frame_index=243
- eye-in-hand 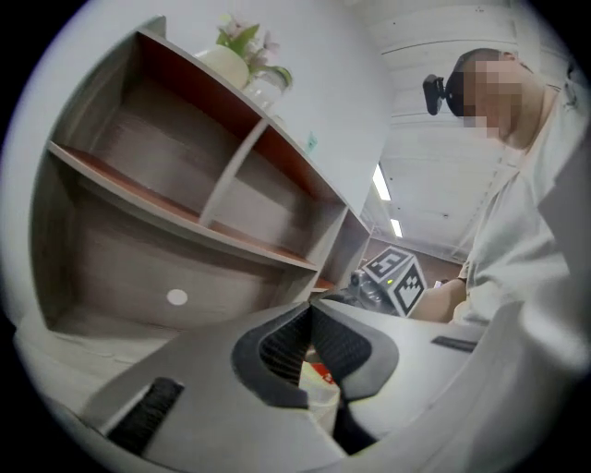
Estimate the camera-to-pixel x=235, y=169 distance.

19.7 centimetres

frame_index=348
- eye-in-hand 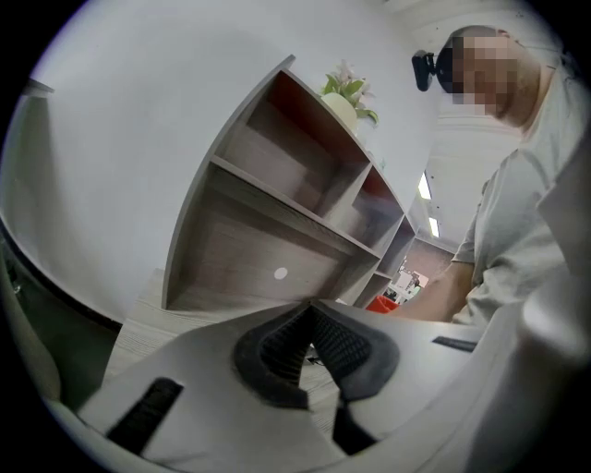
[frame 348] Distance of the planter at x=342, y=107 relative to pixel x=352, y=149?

11.8 centimetres

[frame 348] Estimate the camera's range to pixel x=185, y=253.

29.0 centimetres

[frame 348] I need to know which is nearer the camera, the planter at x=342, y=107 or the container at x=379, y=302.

The planter

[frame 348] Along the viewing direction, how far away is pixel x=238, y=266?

38.6 centimetres

